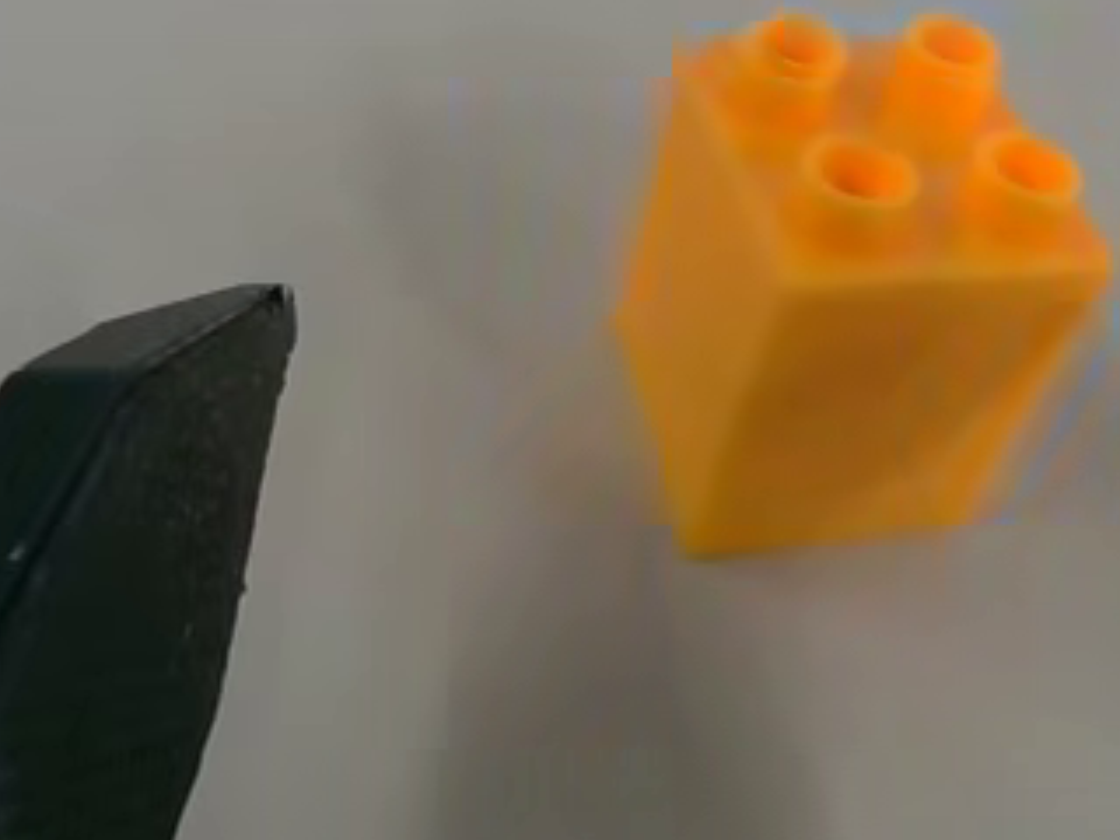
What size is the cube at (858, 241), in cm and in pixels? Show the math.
Actual span ≈ 4.8 cm
Edges: (836, 31), (889, 535)
Span in the image = √((889 - 836)² + (535 - 31)²) = 507 px
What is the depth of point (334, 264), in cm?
13.9
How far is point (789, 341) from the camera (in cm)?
11.2
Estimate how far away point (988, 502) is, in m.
0.134
